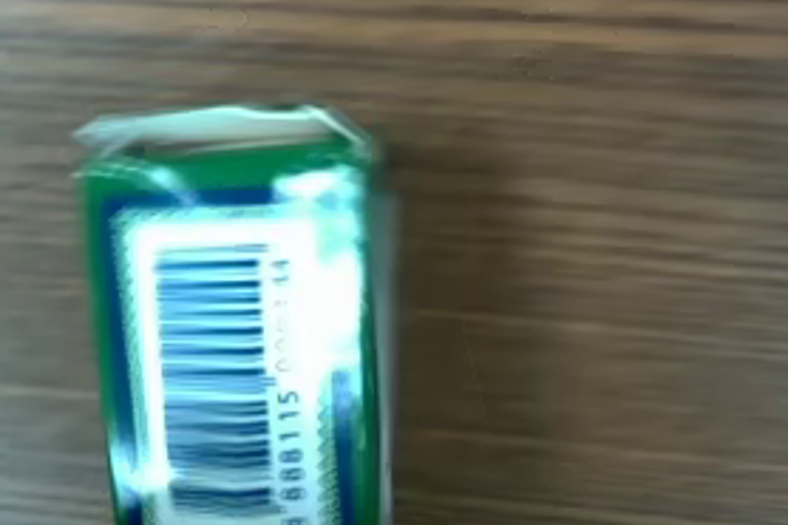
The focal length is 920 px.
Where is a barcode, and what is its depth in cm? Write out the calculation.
Pixel: (208, 276)
Edges: (210, 249), (217, 515)
Size in the image = sqrt((217 - 210)**2 + (515 - 249)**2) = 266 px
Real size ~ 2.3 cm
Depth = focal length * real size / size in the image = 920 * 2.3 / 266 = 8.0 cm
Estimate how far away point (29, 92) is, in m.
0.112
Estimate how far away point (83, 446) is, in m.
0.120
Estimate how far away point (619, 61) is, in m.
0.103
